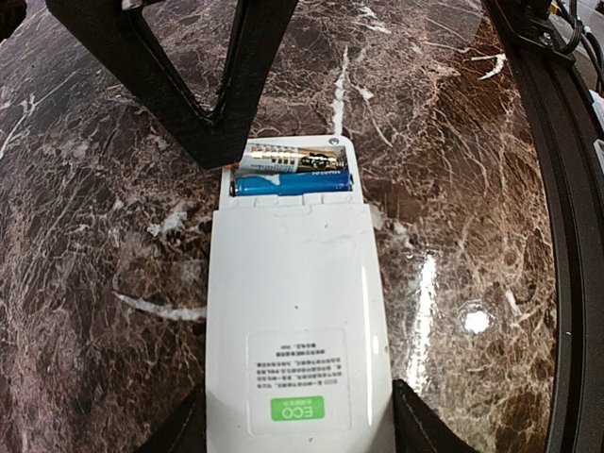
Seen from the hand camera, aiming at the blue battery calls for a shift up.
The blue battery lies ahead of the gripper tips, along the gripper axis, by 4.9 cm.
